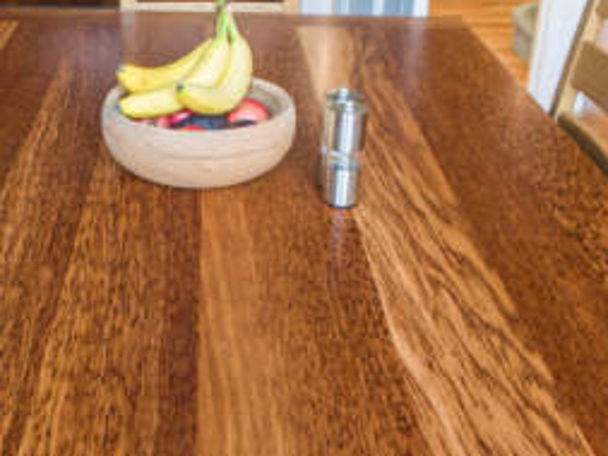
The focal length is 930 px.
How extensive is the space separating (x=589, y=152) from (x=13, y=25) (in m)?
1.07

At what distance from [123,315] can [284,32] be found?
1.07m

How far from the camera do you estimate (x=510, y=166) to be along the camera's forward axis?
1.26 meters

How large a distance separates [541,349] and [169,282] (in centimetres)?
37

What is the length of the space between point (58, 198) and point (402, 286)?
0.43 m

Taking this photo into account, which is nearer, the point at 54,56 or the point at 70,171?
the point at 70,171

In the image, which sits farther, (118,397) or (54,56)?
(54,56)

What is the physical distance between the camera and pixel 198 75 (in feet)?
3.85

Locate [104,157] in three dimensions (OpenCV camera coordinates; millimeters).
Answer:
(-266, -94, 1221)

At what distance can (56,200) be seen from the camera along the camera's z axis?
1102mm

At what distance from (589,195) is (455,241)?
0.22m

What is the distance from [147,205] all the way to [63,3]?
2.17m

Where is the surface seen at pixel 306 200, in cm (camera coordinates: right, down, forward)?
(0, -3, 114)

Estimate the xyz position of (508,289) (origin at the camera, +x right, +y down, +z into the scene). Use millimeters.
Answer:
(206, 63, 976)

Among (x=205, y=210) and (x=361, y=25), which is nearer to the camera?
(x=205, y=210)

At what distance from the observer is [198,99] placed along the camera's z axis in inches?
44.9

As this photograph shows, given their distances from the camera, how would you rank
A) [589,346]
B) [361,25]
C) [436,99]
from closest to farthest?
[589,346], [436,99], [361,25]

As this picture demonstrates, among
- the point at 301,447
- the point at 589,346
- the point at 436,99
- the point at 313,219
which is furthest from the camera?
the point at 436,99

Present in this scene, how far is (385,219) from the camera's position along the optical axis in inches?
43.5

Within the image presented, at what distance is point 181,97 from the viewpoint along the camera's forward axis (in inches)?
44.9

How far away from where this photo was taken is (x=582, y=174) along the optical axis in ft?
4.07

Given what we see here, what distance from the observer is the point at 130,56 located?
1631 mm

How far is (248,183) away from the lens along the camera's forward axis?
1.17 metres
